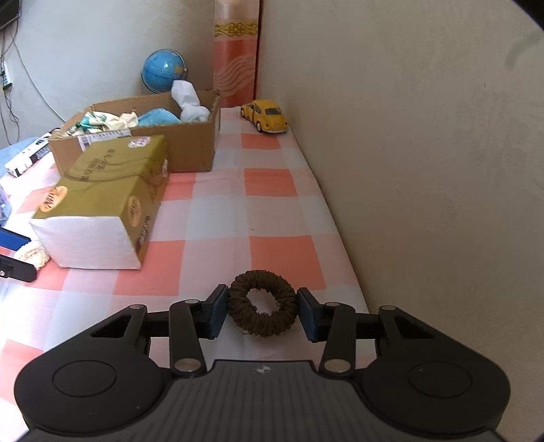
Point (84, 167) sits 18.6 cm from the camera.
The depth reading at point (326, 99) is 25.2 cm.
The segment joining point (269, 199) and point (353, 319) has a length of 19.1 cm.
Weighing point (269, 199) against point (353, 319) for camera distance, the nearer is point (353, 319).
